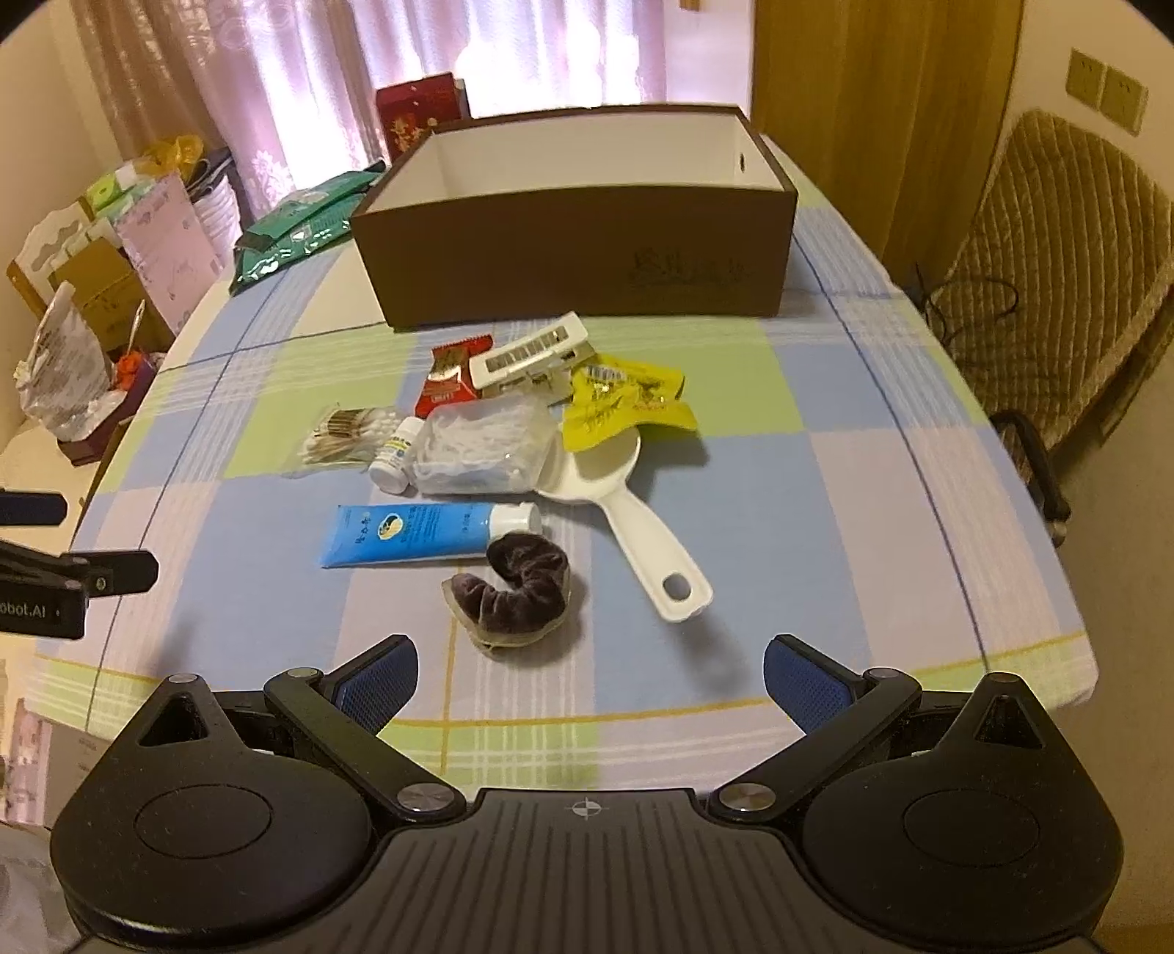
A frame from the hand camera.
[request] If the dark velvet scrunchie were pushed to the red packet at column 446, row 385, would it move closer to the viewer or farther from the viewer? Answer in JSON.
[reply] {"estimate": "farther"}
[request] Tell me whether the brown cardboard box at column 613, row 210 needs to go down or up in the image to reach the dark velvet scrunchie. Answer in JSON.
[reply] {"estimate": "down"}
[request] Is the measured width of the dark velvet scrunchie below 100 millimeters? Answer in JSON.
[reply] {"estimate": true}
[request] In the frame, which way do you look from the red packet to find the dark velvet scrunchie: down or up? Answer in JSON.
[reply] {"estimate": "down"}
[request] In the image, is the yellow pouch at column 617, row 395 up or down from the dark velvet scrunchie? Answer in JSON.
[reply] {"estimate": "up"}
